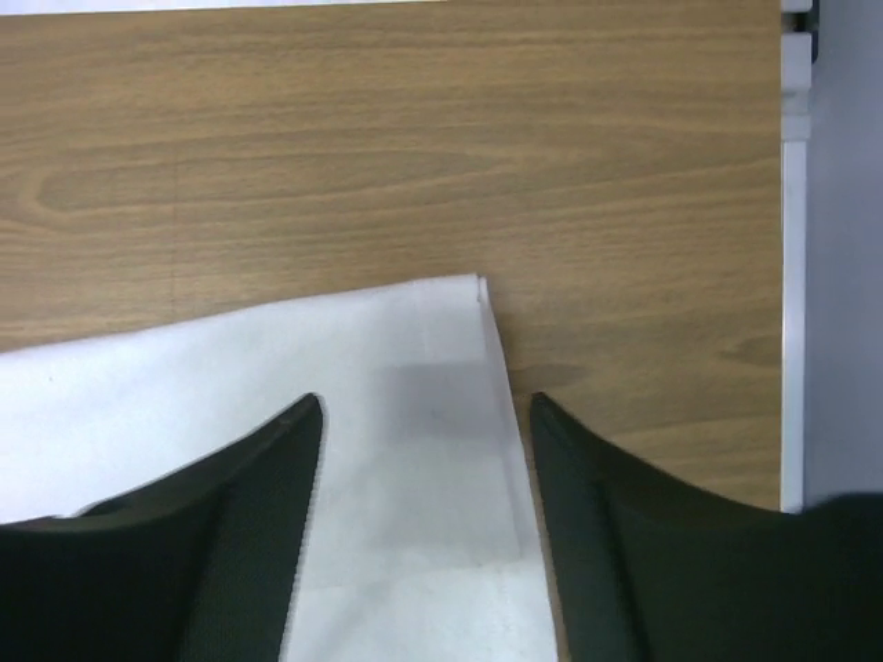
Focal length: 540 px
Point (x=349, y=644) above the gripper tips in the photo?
No.
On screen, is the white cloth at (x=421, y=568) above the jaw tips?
No.
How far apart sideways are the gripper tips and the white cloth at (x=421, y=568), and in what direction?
0.003 m left.
